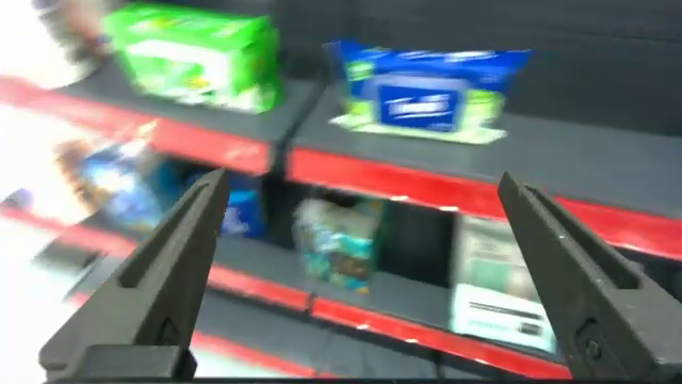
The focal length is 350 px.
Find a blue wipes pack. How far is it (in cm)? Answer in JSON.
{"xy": [422, 94], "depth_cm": 38.6}
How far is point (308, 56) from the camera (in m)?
0.606
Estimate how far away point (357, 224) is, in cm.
61.7
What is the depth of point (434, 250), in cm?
81.2
